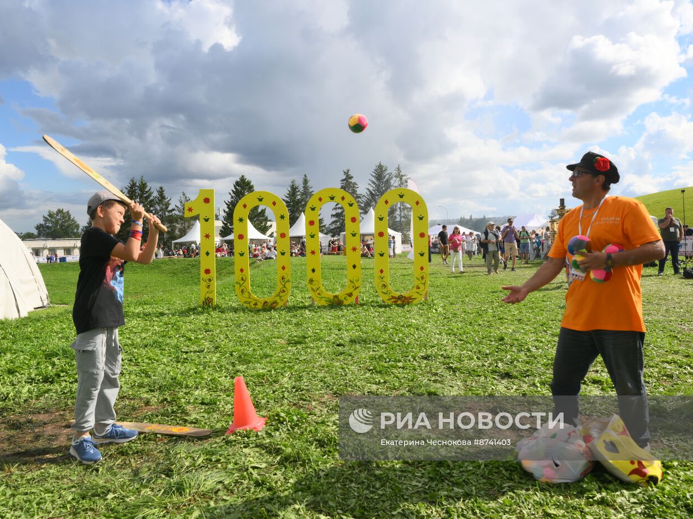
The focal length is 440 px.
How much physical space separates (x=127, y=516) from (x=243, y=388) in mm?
1436

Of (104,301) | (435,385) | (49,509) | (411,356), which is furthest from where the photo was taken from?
(411,356)

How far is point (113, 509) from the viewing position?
111 inches

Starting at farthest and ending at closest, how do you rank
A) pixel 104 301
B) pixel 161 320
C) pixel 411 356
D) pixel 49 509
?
pixel 161 320, pixel 411 356, pixel 104 301, pixel 49 509

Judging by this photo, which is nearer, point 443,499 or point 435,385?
point 443,499

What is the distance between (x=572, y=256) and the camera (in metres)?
3.14

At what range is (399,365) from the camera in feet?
18.7

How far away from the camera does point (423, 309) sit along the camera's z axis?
32.7 ft

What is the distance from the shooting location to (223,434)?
154 inches

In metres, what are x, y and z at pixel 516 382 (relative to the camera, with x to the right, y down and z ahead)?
(1.91, 1.39, 5.00)

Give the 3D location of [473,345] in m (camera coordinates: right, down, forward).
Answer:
(1.89, 1.29, 6.64)

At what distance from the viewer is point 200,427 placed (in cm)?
409

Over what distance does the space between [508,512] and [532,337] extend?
15.4ft

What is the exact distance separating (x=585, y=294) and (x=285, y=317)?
7019 mm

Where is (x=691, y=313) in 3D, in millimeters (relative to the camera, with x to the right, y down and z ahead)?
(6591, 1037, 8604)

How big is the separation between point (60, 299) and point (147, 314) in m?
9.61

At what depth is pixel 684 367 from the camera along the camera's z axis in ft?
17.6

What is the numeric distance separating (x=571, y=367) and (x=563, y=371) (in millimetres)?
72

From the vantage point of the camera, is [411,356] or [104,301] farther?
[411,356]

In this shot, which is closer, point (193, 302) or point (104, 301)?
point (104, 301)

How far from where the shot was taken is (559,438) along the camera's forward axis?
3.15 metres

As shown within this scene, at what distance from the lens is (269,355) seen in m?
6.40

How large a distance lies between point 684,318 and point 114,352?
9263 mm
